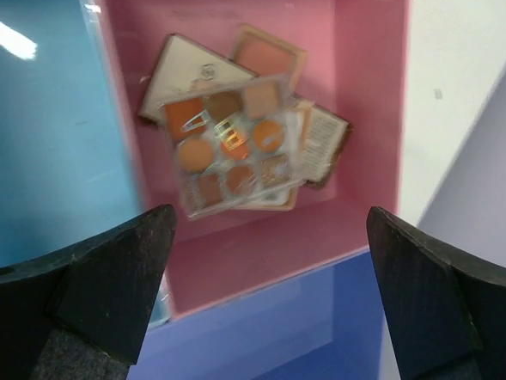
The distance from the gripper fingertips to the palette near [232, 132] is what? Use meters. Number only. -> 0.052
